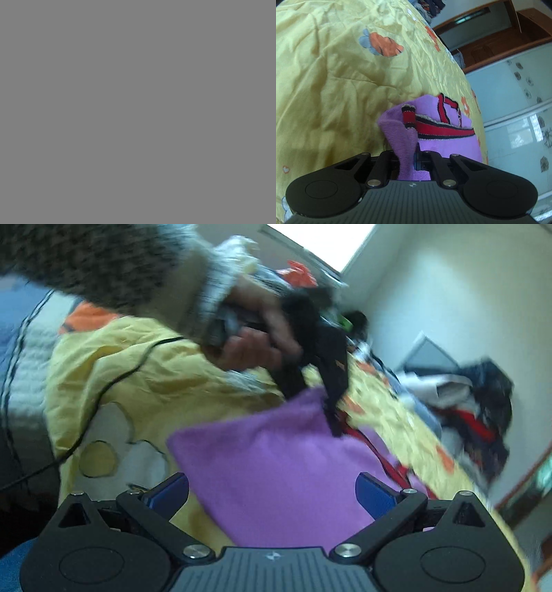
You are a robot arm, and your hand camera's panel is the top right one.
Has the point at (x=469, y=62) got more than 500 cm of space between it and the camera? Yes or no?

no

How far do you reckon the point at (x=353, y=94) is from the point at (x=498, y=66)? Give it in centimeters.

171.4 cm

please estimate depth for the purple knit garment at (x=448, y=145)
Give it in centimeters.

23.8 cm

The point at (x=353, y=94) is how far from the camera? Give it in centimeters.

11.2 cm

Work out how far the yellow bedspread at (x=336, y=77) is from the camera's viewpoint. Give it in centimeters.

10.0 cm

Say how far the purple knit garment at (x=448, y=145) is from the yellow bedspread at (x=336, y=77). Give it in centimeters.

21.7 cm

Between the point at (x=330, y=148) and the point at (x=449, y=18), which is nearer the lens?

the point at (x=330, y=148)

